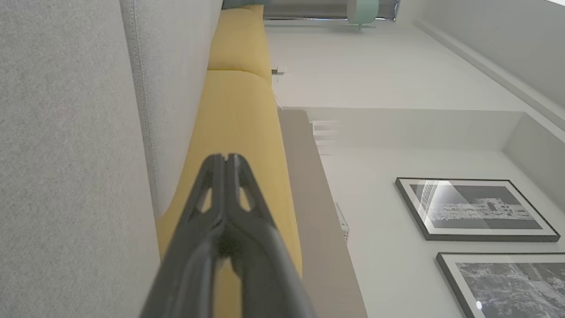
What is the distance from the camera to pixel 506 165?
2340 mm

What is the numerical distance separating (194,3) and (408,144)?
176.2 centimetres

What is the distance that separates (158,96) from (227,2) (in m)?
2.21

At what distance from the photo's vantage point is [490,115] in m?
2.31

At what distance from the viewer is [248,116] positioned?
1356 mm

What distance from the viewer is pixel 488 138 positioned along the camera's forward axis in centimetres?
240.2

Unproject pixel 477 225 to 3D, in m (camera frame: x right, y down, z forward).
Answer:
(0.892, 0.303, 1.834)

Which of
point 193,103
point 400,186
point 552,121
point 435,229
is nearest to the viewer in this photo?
point 193,103

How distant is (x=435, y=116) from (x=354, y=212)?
86.1cm

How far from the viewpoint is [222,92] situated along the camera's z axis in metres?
1.51

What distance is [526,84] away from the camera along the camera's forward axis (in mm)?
2548

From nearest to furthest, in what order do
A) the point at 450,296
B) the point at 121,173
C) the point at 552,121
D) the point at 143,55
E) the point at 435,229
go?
1. the point at 121,173
2. the point at 143,55
3. the point at 450,296
4. the point at 435,229
5. the point at 552,121

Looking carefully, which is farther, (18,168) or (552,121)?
(552,121)

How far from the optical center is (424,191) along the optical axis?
200.4 centimetres

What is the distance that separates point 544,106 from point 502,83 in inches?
15.36

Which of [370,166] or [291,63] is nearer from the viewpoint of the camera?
[370,166]

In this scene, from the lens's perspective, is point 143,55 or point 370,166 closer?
point 143,55

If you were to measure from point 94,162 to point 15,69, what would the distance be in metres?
0.12

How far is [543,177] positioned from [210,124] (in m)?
1.90

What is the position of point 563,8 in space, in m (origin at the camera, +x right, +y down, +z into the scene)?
(1.655, -0.894, 2.289)

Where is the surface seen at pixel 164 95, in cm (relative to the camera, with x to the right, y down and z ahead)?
(-22.7, -12.2, 66.7)

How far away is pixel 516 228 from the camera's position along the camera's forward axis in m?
1.85

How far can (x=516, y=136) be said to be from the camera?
2.36m
